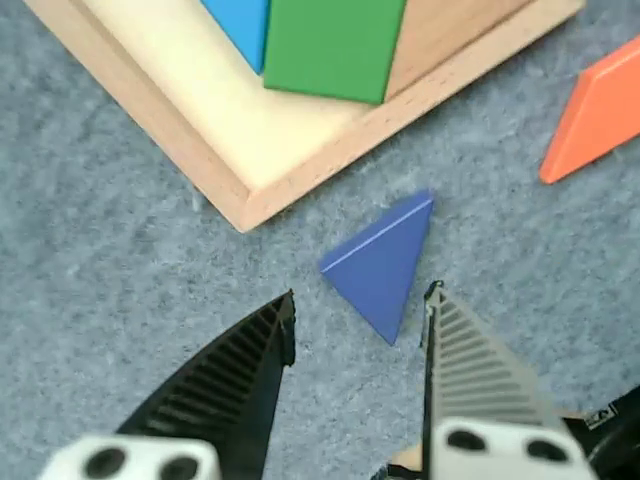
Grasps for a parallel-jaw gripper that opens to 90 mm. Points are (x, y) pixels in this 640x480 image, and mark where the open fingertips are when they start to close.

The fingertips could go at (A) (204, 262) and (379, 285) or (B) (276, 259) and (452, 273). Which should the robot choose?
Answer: B

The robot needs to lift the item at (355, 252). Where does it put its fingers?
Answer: [[288, 256], [440, 272]]

